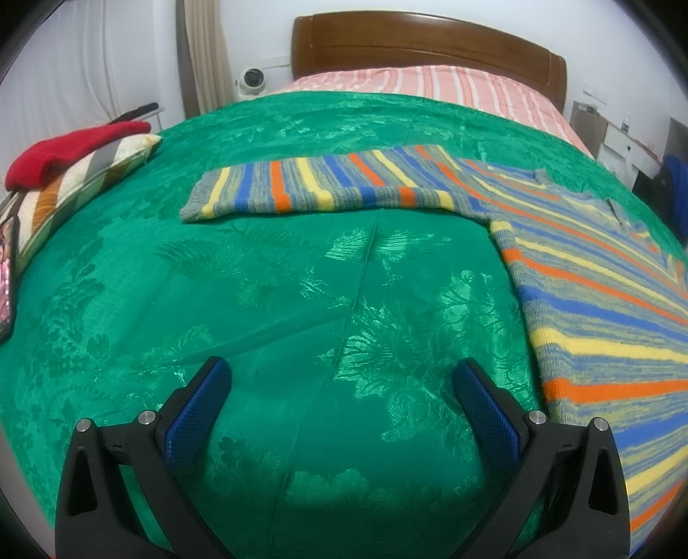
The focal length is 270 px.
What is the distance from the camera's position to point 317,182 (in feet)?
0.657

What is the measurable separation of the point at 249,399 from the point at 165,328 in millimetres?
62

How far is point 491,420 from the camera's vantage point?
67mm

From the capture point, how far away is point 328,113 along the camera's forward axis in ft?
1.444

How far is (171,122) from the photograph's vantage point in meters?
1.587

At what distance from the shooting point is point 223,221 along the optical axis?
0.577ft

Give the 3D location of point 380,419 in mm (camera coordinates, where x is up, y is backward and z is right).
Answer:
(-49, -85, 14)

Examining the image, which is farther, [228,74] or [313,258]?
[228,74]

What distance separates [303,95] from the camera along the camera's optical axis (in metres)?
0.732

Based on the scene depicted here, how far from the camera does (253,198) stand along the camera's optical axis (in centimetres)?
18.3

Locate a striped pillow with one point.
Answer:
[86, 176]

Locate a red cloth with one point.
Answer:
(73,151)

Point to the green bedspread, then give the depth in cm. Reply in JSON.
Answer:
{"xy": [258, 301], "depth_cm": 12.3}

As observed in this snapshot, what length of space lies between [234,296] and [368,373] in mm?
75

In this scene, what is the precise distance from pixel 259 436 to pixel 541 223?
9.94 inches

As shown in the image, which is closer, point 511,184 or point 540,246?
point 540,246

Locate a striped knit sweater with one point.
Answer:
(602, 280)

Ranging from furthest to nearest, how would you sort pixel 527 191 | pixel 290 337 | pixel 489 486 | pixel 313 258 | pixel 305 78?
pixel 305 78 > pixel 527 191 > pixel 313 258 > pixel 290 337 > pixel 489 486

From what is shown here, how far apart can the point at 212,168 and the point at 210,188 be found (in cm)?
7.4

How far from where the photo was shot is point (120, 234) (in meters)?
0.174

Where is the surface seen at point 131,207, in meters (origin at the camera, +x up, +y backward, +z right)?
(0.083, -0.210, -0.231)

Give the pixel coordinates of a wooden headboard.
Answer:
[430,47]
